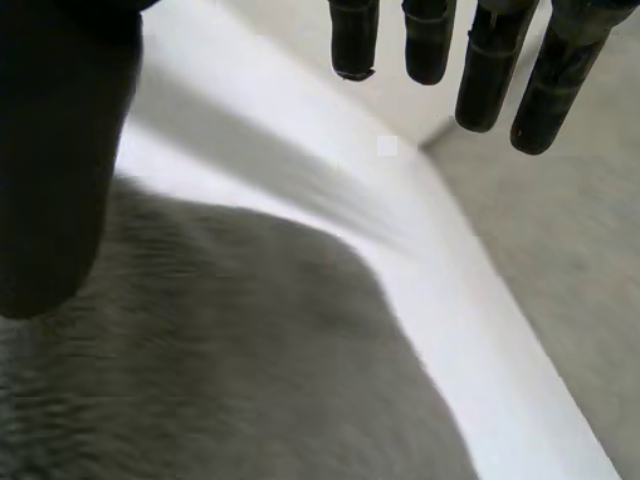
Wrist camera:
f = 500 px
How far is the spot at [439, 131] from where the picture was taken (mm)? Just the number. Answer: 908
The spot at [566, 260] is how far from the spot at [465, 440] (mm)? Just the number. Answer: 425
Guess how far the spot at [465, 440] is from the lens. Measure in mm. Just the number. Answer: 353
Need depth of the spot at [472, 375] from the camera. Measure in mm. Just the number. Answer: 434
Which of the spot at [323, 40] and the spot at [262, 200] is the camera farther from? Answer: spot at [323, 40]
how far away is the spot at [445, 103] from the camera in this shot
Measure in mm. Just the number. Answer: 862
